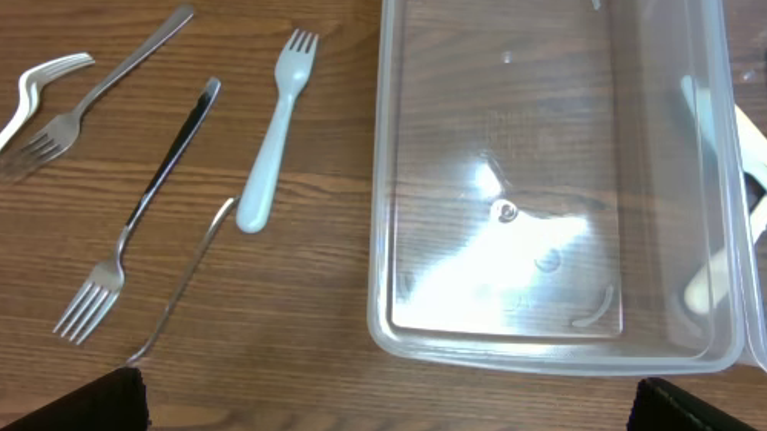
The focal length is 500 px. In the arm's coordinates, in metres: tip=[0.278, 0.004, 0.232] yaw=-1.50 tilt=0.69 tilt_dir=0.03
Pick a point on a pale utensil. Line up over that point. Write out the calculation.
Pale utensil: at (43, 72)
Going straight down, the gripper lands at: (378, 351)
Error right in the picture: about -0.248 m
Error up in the picture: about 0.195 m
Picture right, in the arm's axes = (cos(yaw), sin(yaw)) = (cos(-1.50), sin(-1.50)) = (0.071, -0.997)
Picture up, in the arm's axes = (-sin(yaw), cos(yaw)) = (0.997, 0.071)
Move = error right * picture right + error up * picture up = -0.248 * (0.071, -0.997) + 0.195 * (0.997, 0.071) = (0.177, 0.261) m
Target = tip + move = (0.278, 0.004) + (0.177, 0.261) = (0.455, 0.265) m
Distance to move = sqrt(0.177^2 + 0.261^2) = 0.315 m
Lined up before the move (within 0.02 m)? 0.315 >= 0.02, so no
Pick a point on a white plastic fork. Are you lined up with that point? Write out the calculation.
White plastic fork: at (292, 71)
Going straight down, the gripper lands at: (378, 351)
Error right in the picture: about -0.066 m
Error up in the picture: about 0.199 m
Picture right, in the arm's axes = (cos(yaw), sin(yaw)) = (cos(-1.50), sin(-1.50)) = (0.071, -0.997)
Picture up, in the arm's axes = (-sin(yaw), cos(yaw)) = (0.997, 0.071)
Move = error right * picture right + error up * picture up = -0.066 * (0.071, -0.997) + 0.199 * (0.997, 0.071) = (0.194, 0.080) m
Target = tip + move = (0.278, 0.004) + (0.194, 0.080) = (0.472, 0.084) m
Distance to move = sqrt(0.194^2 + 0.080^2) = 0.210 m
Lined up (within 0.02 m)? 0.210 >= 0.02, so no
